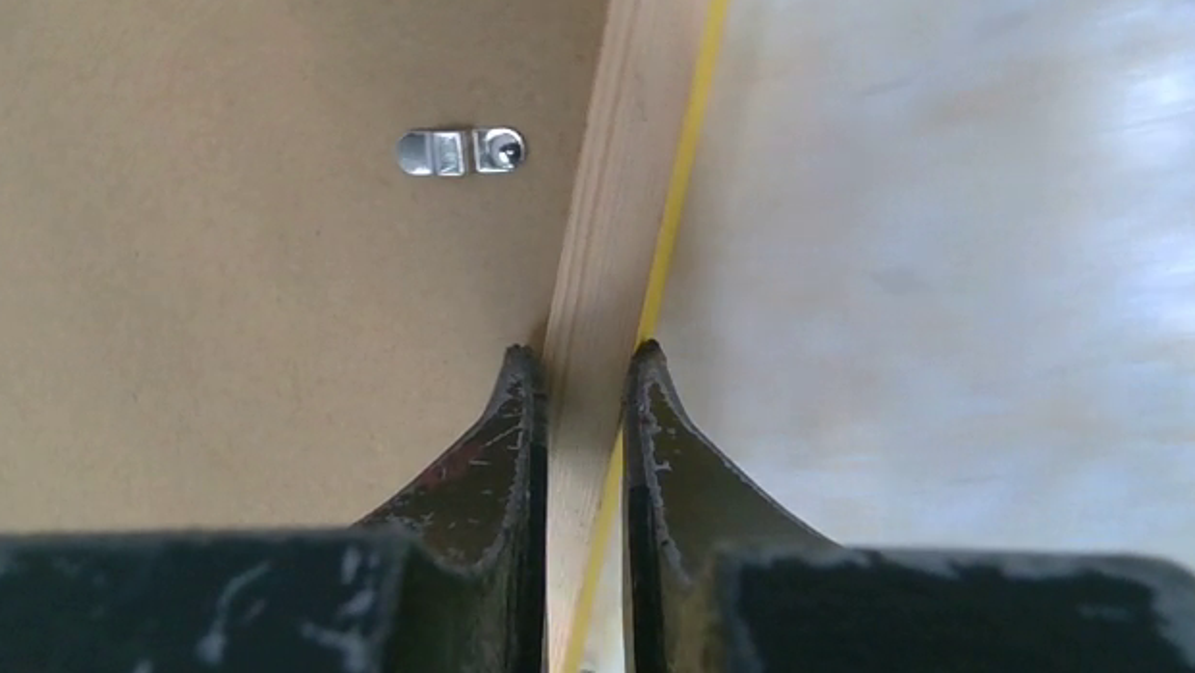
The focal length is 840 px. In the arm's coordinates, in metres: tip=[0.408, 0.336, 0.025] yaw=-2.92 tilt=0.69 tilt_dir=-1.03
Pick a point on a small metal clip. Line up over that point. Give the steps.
Small metal clip: at (440, 153)
Going straight down, the gripper lands at: (599, 362)
Gap right in the image: about -0.029 m
Gap up in the image: about 0.037 m
Image right, in the arm's axes = (cos(yaw), sin(yaw)) = (cos(-2.92), sin(-2.92)) = (-0.976, -0.220)
Image up, in the arm's axes = (-sin(yaw), cos(yaw)) = (0.220, -0.976)
Move = gap right * image right + gap up * image up = -0.029 * (-0.976, -0.220) + 0.037 * (0.220, -0.976) = (0.036, -0.030) m
New position = tip + move = (0.408, 0.336) + (0.036, -0.030) = (0.444, 0.306) m
Distance to move = sqrt(0.036^2 + (-0.030)^2) = 0.047 m
Lined up before moving (within 0.02 m)? 0.047 >= 0.02, so no
